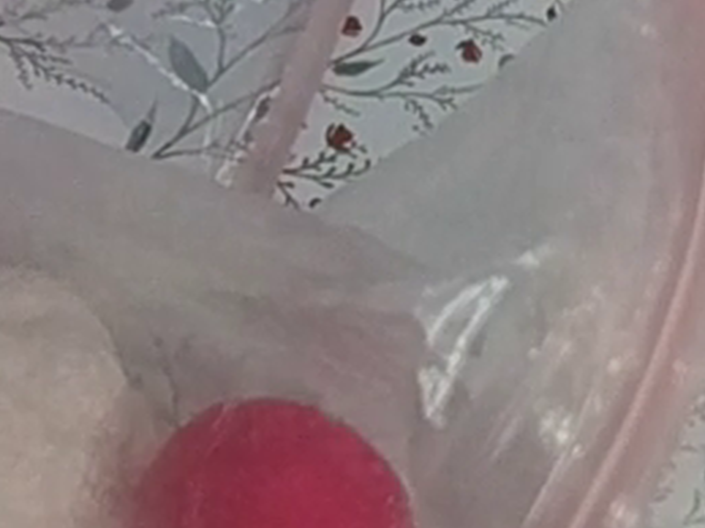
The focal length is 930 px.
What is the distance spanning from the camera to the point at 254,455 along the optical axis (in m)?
0.230

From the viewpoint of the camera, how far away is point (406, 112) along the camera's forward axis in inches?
14.99

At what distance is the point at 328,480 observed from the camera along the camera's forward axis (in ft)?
0.747

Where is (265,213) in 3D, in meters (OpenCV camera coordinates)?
(-0.033, -0.019, 0.348)

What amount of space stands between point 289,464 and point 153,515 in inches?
1.56

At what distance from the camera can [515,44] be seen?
1.337 ft

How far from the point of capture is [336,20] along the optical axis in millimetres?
383

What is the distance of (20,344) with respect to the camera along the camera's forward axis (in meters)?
0.250

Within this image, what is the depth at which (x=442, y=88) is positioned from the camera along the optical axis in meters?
0.389

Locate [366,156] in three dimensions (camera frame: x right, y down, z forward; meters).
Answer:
(0.005, -0.043, 0.368)

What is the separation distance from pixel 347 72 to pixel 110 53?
9.7cm

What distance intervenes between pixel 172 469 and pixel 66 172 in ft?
0.449

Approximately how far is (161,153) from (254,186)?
0.122 feet

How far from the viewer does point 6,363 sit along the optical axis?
24.5cm

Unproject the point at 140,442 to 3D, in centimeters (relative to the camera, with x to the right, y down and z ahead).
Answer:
(-5.9, 4.9, 25.0)

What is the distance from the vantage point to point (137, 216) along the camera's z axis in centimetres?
33.1
